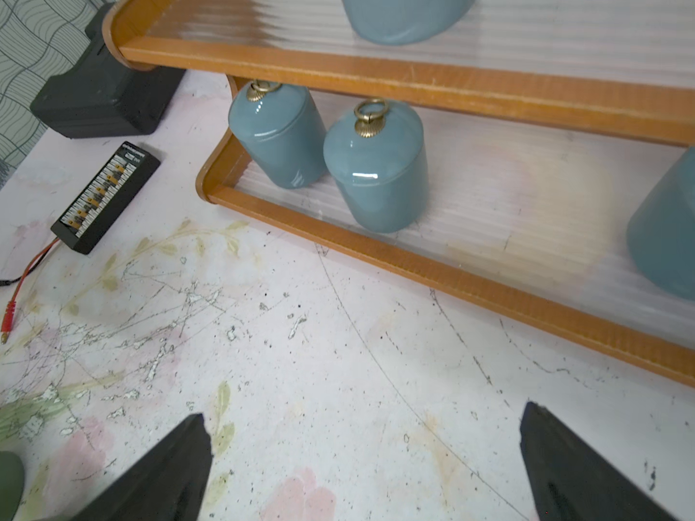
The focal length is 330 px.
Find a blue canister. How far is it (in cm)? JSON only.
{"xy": [275, 122], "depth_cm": 26.7}
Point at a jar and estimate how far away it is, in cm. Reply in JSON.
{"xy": [375, 142], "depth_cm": 22.1}
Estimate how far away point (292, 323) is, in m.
0.296
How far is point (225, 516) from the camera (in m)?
0.246
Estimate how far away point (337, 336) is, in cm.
28.0
